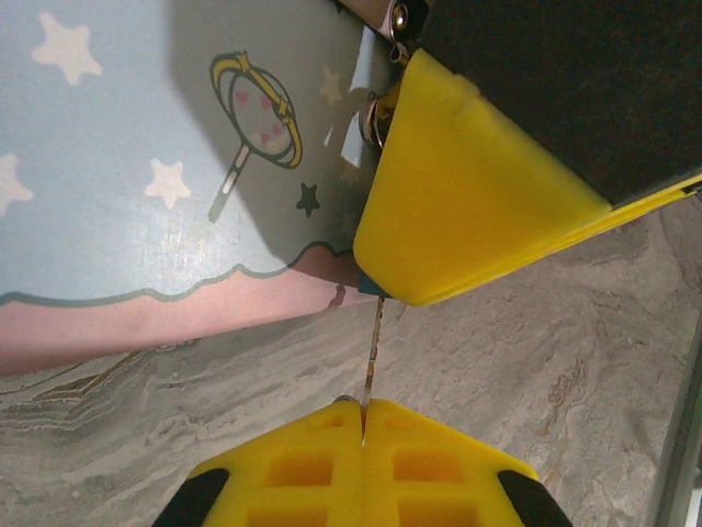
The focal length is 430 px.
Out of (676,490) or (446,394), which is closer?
(446,394)

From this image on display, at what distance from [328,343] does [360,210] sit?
14.3cm

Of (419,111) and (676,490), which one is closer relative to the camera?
(419,111)

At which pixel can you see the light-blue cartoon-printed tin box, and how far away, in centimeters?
(132, 165), 5.8 centimeters

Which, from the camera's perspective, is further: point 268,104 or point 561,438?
point 561,438

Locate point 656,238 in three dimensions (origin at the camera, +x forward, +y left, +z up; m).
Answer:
(0.434, -0.306, 0.026)

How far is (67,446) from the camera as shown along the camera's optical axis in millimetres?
160

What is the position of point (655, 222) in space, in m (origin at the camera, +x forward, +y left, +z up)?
(0.450, -0.316, 0.044)

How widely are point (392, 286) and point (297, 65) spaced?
42 millimetres

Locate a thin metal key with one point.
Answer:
[374, 340]

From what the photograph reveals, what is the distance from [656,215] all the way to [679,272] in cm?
7.1

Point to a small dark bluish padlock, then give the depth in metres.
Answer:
[370,289], 0.088 metres

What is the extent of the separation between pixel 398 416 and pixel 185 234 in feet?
0.166

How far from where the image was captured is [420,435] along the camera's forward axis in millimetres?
74

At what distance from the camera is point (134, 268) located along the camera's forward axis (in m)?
0.060

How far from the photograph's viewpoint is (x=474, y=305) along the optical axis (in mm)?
283

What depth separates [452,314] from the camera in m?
0.271

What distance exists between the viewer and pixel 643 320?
0.359 metres

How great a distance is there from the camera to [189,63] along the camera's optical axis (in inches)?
2.40

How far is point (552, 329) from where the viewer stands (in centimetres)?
30.5
